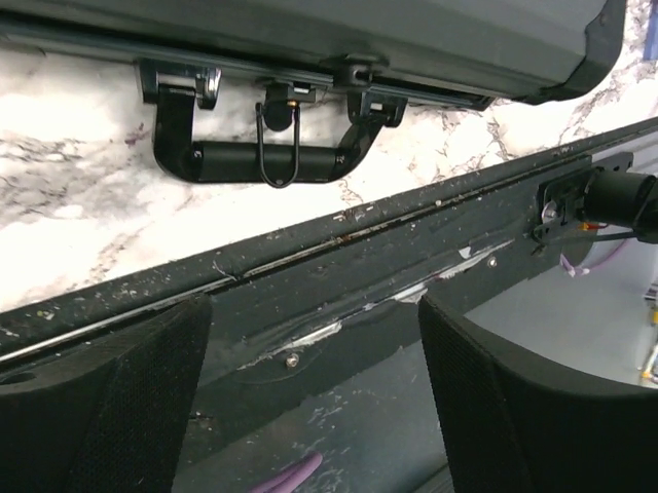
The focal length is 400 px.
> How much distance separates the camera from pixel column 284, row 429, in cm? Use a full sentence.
From the viewpoint of this photo, pixel column 284, row 429 is 33.6 cm away.
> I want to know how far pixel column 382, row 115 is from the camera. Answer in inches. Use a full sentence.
The distance between the lens and pixel column 382, row 115 is 10.0 in.
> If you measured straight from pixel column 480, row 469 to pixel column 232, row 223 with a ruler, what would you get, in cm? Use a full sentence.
Pixel column 480, row 469 and pixel column 232, row 223 are 21.3 cm apart.
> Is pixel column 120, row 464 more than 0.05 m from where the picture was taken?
yep
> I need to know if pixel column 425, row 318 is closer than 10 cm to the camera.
nope
